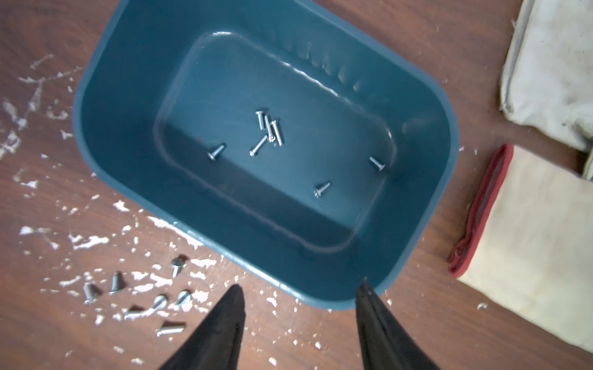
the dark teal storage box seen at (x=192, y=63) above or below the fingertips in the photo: Above
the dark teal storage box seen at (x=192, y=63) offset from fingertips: Left: 0.103 metres / up: 0.092 metres / forward: 0.162 metres
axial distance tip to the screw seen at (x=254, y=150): 0.128 metres
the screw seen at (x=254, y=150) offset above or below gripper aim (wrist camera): Up: 0.022 metres
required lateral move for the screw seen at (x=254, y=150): Left
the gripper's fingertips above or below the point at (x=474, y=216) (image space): Below
